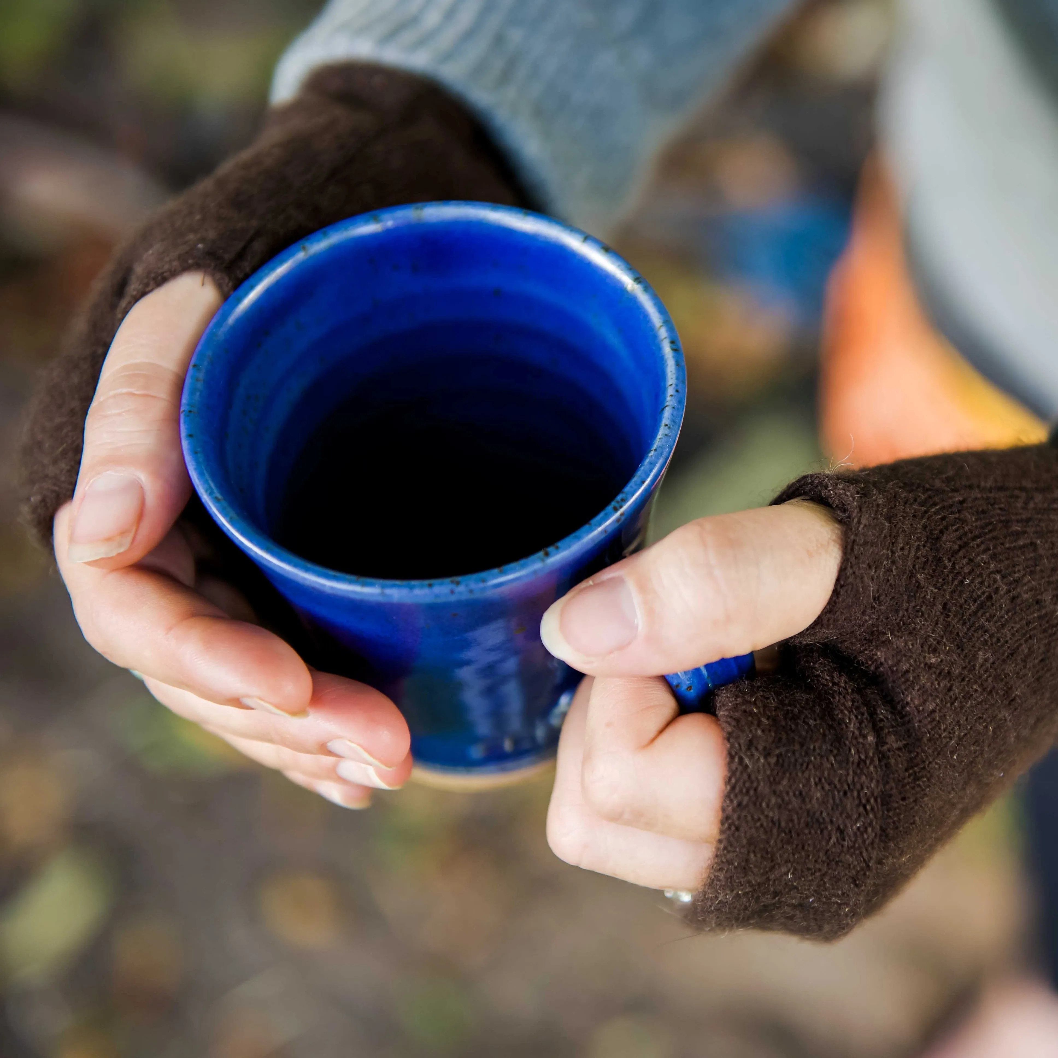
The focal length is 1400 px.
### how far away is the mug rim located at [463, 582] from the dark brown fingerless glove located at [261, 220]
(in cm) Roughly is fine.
Approx. 10 cm.

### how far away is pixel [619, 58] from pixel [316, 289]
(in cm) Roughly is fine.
Approx. 14 cm.

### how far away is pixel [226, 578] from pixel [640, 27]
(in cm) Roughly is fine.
Approx. 18 cm.

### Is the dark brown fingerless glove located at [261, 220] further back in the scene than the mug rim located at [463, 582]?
Yep.

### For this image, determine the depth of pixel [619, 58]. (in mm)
Approx. 348 mm.

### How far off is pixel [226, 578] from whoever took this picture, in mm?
Approx. 283 mm.

